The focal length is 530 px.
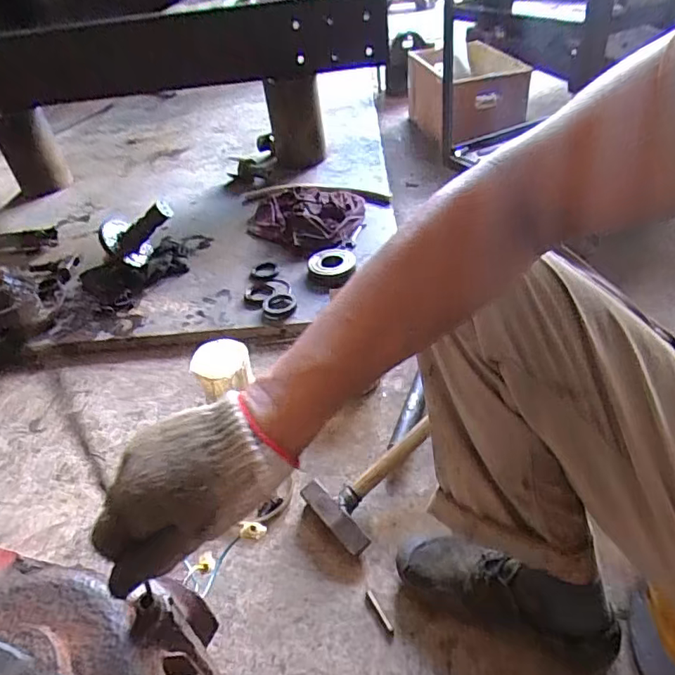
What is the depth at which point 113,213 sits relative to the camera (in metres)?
1.45

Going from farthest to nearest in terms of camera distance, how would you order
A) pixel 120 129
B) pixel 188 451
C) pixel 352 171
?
1. pixel 120 129
2. pixel 352 171
3. pixel 188 451

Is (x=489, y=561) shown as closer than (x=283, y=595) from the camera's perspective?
Yes

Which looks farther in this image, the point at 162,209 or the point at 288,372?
the point at 162,209

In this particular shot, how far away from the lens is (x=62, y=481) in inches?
33.12

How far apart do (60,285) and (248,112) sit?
120.5 centimetres

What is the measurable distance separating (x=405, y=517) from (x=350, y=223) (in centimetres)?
75.1

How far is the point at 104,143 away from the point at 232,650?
2.04 meters

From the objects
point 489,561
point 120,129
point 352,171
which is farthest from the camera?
point 120,129

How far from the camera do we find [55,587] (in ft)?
1.21

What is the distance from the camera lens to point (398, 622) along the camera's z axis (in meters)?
0.63

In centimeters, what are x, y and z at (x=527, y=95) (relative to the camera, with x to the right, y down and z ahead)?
(63.2, -80.3, 174.6)

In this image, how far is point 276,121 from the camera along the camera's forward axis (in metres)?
1.77

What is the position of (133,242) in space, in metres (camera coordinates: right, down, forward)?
(-0.471, -0.218, 1.211)

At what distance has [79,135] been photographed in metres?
2.17

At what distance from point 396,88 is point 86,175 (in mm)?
1263

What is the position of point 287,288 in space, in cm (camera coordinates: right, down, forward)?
(-10.6, -10.4, 111.9)

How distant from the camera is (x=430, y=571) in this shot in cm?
63.1

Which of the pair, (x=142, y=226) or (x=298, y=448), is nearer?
(x=298, y=448)

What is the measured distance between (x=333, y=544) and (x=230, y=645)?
173 millimetres

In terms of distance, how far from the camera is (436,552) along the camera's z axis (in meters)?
0.65

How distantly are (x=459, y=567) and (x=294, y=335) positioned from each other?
22.25 inches

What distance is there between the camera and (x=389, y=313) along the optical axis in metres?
0.33
